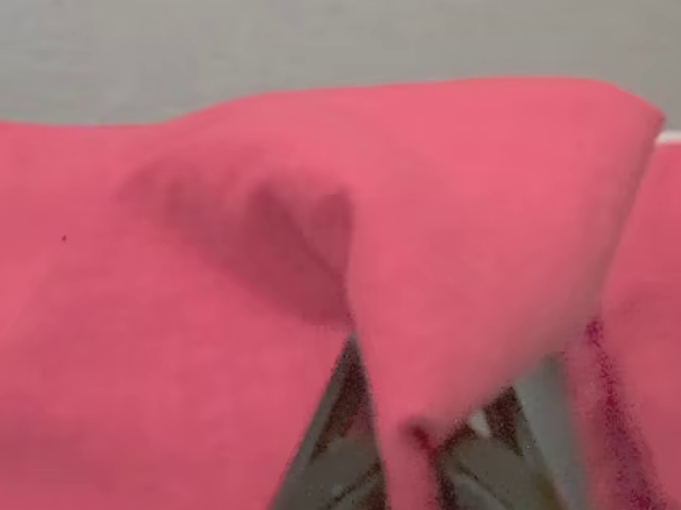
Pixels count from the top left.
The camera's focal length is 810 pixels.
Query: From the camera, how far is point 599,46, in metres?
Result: 0.314
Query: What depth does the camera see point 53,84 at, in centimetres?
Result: 26.6
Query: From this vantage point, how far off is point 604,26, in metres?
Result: 0.323
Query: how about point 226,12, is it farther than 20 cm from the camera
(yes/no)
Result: yes
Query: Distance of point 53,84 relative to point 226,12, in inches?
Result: 2.7
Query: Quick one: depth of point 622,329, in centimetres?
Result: 18.2
